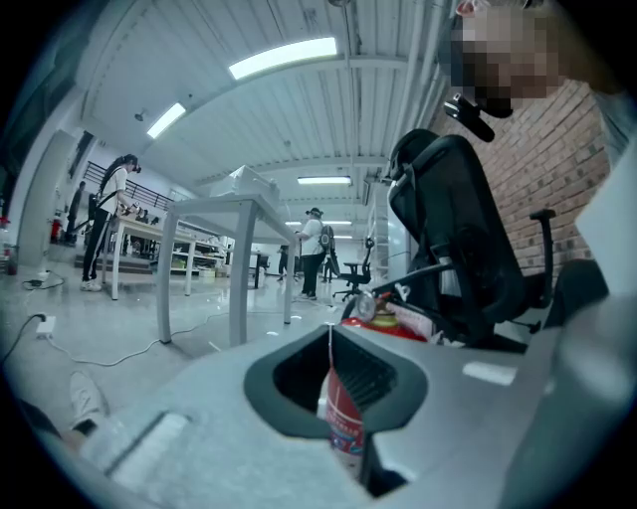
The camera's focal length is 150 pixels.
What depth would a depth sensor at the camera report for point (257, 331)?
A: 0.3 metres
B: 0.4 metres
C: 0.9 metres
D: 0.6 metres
C
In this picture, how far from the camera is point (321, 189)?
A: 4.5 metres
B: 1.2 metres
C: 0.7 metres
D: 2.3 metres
A
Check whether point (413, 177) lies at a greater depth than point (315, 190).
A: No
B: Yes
A
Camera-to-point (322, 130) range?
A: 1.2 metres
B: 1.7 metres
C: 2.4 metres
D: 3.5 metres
C
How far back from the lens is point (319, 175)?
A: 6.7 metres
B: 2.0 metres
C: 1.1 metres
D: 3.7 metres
D
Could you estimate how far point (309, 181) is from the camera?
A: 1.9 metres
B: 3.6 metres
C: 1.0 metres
B
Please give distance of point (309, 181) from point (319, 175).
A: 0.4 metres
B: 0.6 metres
A
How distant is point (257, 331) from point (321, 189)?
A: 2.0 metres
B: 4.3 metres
B
